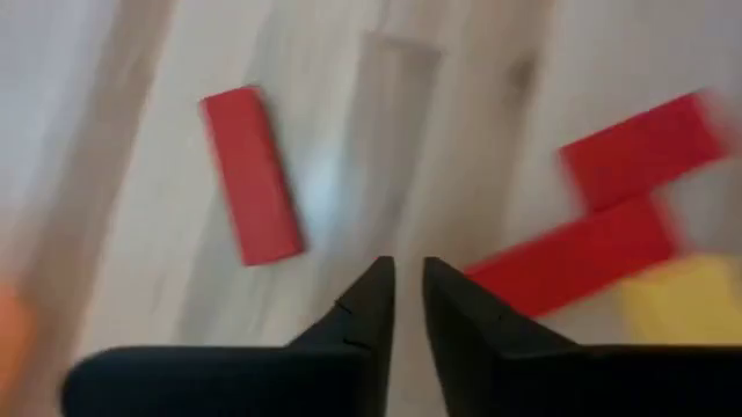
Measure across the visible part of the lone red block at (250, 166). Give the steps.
True size: about 7.4 cm
Edges: (230, 91), (276, 261)
Size in the image = sqrt((276 - 230)^2 + (261 - 91)^2) = 176 px
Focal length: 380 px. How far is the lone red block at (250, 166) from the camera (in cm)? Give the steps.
Depth = focal length * true size / size in the image = 380 * 7.4 / 176 = 16.0 cm
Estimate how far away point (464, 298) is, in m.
0.08
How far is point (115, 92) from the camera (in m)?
0.17
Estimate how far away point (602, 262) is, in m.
0.15
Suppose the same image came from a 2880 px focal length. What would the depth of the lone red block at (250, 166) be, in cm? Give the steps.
Depth = focal length * true size / size in the image = 2880 * 7.4 / 176 = 121.1 cm
